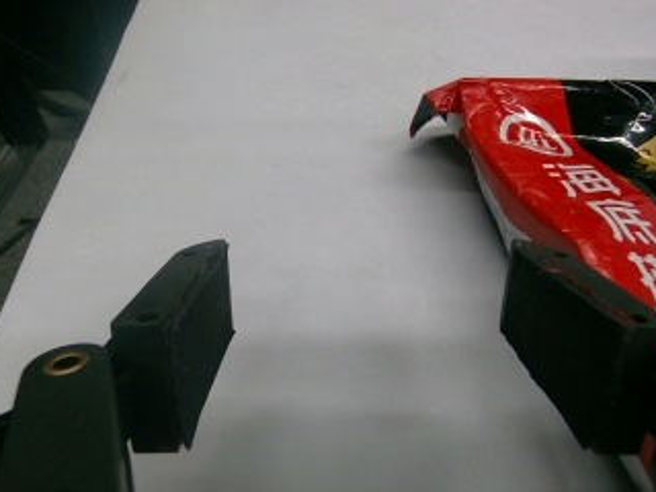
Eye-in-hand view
Estimate the distance between the camera and the spot at pixel (72, 103).
The camera is 106.9 cm from the spot at pixel (72, 103).
If you measured from the camera, would the spot at pixel (296, 361) or the spot at pixel (218, 331) be closer?
The spot at pixel (218, 331) is nearer the lens.
What's the z-distance of the spot at pixel (308, 359) from the camera?
The spot at pixel (308, 359) sits about 12.9 cm away.
Looking at this photo, what's the depth of the spot at pixel (509, 390)?
Somewhere near 12.5 cm.
Compute the norm of the vector from the spot at pixel (296, 361) to the spot at pixel (218, 331).
It's about 4.5 cm.
How far is the spot at pixel (156, 304) from where the picture was taken?
Roughly 7.1 cm.
Tell me if the spot at pixel (103, 27) is nearer to the camera than 54 cm. Answer yes or no.
No
Give the 3D distance separating the spot at pixel (103, 27) and the spot at pixel (308, 359).
Around 120.7 cm, point to point.
